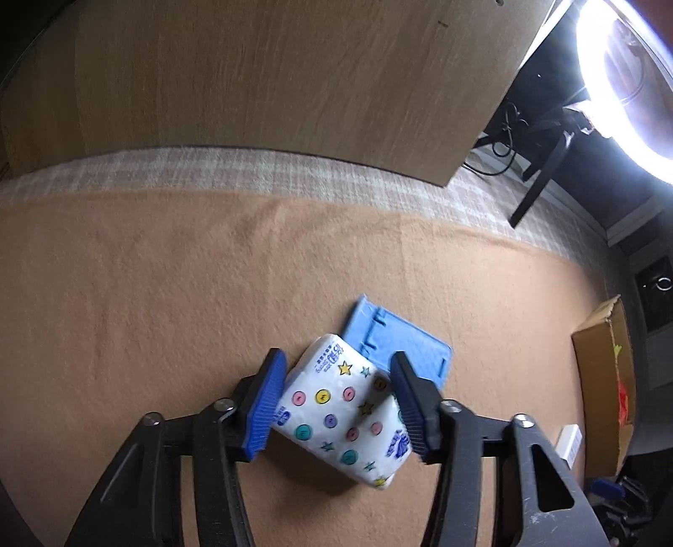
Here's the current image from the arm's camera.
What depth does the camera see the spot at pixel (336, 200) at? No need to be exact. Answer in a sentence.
The range from the camera to the spot at pixel (336, 200) is 7 in.
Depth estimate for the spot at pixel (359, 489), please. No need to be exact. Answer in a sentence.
The spot at pixel (359, 489) has a depth from the camera of 5 in.
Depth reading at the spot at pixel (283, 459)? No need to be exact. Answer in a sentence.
Seen from the camera, the spot at pixel (283, 459) lies at a depth of 4 in.
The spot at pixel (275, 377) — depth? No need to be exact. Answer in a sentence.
From the viewpoint of this photo, the spot at pixel (275, 377) is 4 in away.
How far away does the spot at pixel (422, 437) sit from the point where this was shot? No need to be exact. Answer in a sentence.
The image puts the spot at pixel (422, 437) at a depth of 3 in.
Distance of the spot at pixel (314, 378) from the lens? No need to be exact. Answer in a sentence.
The z-distance from the camera to the spot at pixel (314, 378) is 4 in.
